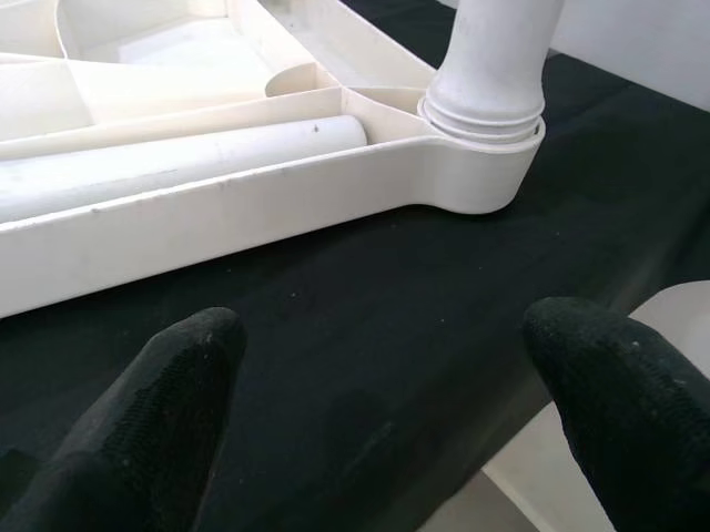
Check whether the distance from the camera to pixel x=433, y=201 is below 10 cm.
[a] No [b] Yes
[a]
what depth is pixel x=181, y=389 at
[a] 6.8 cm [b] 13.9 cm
[a]
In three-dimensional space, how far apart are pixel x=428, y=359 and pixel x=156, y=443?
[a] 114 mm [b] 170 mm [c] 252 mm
[a]
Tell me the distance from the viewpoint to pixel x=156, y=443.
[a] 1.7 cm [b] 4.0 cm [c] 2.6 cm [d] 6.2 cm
[d]
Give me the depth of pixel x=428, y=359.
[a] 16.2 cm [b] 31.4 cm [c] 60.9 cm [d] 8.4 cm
[a]
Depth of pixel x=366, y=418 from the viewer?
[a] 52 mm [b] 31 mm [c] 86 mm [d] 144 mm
[d]
